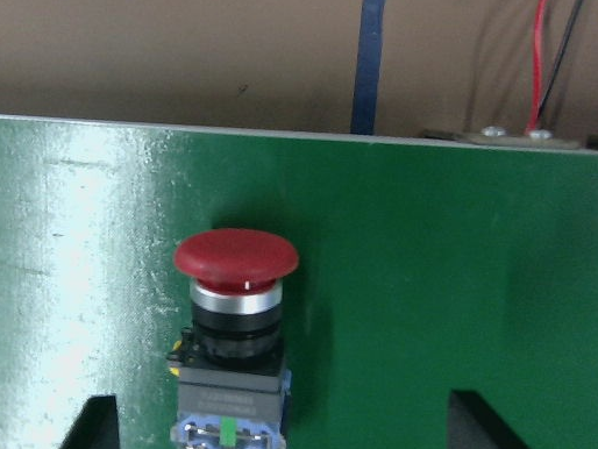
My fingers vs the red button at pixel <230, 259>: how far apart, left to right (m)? 0.014 m to the left
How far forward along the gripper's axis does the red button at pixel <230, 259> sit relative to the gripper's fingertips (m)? 0.010 m
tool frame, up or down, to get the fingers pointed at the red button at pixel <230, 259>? up
